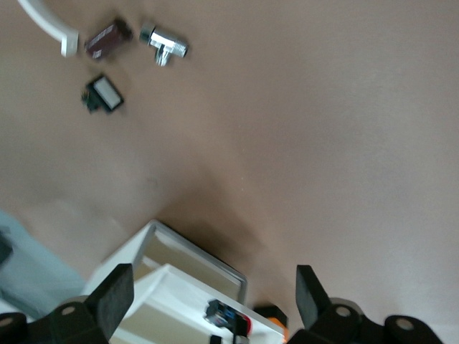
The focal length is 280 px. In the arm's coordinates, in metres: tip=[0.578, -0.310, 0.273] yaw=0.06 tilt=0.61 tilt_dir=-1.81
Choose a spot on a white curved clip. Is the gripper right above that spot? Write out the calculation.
White curved clip: at (51, 24)
Spot straight below the gripper: (262, 95)
Error right in the image ≈ -0.278 m
Error up in the image ≈ 0.086 m
Image right, in the arm's axes = (cos(yaw), sin(yaw)) = (cos(0.06), sin(0.06)) = (0.998, 0.060)
Image up, in the arm's axes = (-sin(yaw), cos(yaw)) = (-0.060, 0.998)
Move = error right × image right + error up × image up = -0.278 × (0.998, 0.060) + 0.086 × (-0.060, 0.998) = (-0.283, 0.069) m
Goal = tip + move = (0.578, -0.310) + (-0.283, 0.069) = (0.295, -0.241) m
Length of the move = √((-0.283)² + 0.069²) = 0.291 m
Lined up (within 0.02 m)? 0.291 ≥ 0.02, so no
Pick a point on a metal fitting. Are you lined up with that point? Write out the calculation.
Metal fitting: at (168, 44)
Spot straight below the gripper: (262, 95)
Error right in the image ≈ -0.118 m
Error up in the image ≈ 0.066 m
Image right, in the arm's axes = (cos(yaw), sin(yaw)) = (cos(0.06), sin(0.06)) = (0.998, 0.060)
Image up, in the arm's axes = (-sin(yaw), cos(yaw)) = (-0.060, 0.998)
Move = error right × image right + error up × image up = -0.118 × (0.998, 0.060) + 0.066 × (-0.060, 0.998) = (-0.122, 0.059) m
Goal = tip + move = (0.578, -0.310) + (-0.122, 0.059) = (0.456, -0.251) m
Length of the move = √((-0.122)² + 0.059²) = 0.136 m
Lined up (within 0.02 m)? 0.136 ≥ 0.02, so no
